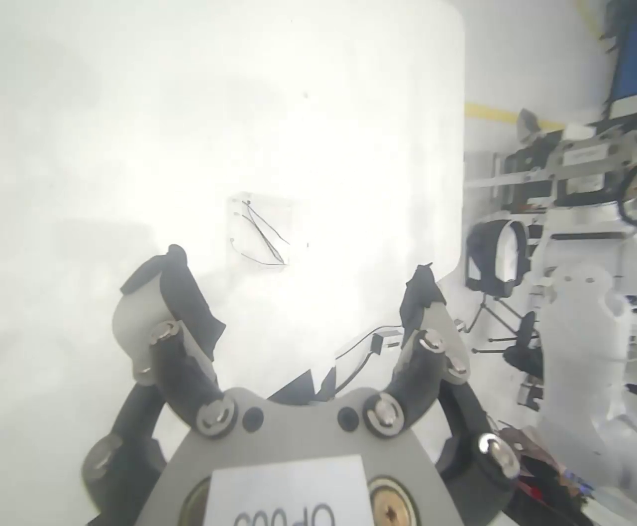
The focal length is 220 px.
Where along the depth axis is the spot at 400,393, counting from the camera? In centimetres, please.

6.8 cm

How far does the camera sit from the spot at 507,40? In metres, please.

1.935 m

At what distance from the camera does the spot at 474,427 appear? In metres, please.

0.070 m

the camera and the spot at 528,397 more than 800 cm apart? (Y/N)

N

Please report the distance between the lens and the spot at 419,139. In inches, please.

18.5 in

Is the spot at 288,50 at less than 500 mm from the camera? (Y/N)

Y

